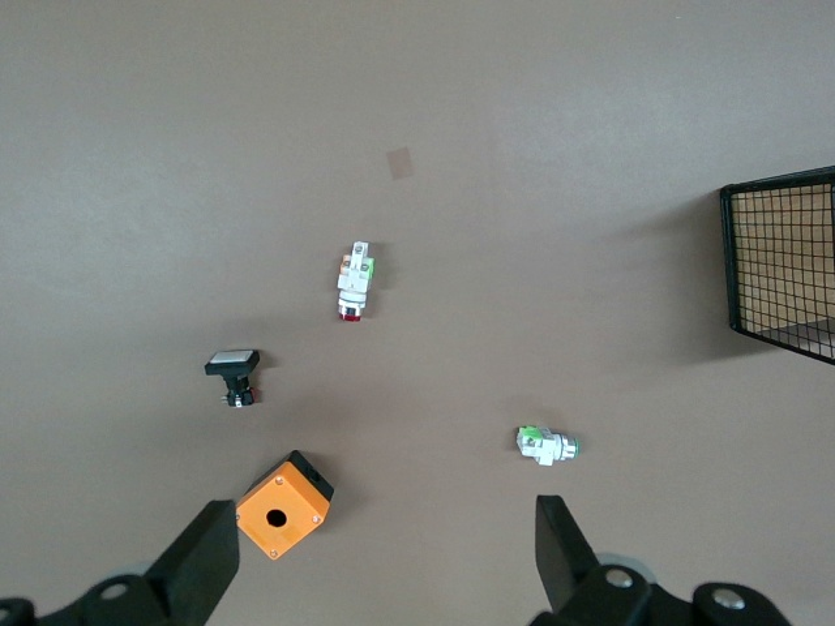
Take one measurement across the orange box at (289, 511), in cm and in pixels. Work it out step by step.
True size ~ 7.9 cm
Opposite edges: (259, 479), (310, 533)
Apparent size = sqrt((310 - 259)**2 + (533 - 479)**2) = 74 px
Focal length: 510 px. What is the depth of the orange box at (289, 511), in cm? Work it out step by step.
Distance from the camera = focal length * true size / apparent size = 510 * 7.9 / 74 = 54.4 cm
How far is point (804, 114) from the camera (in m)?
0.511
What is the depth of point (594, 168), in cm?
52.3
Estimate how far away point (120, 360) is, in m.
0.568
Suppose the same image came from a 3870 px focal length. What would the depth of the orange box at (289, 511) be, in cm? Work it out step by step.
Distance from the camera = focal length * true size / apparent size = 3870 * 7.9 / 74 = 413.1 cm
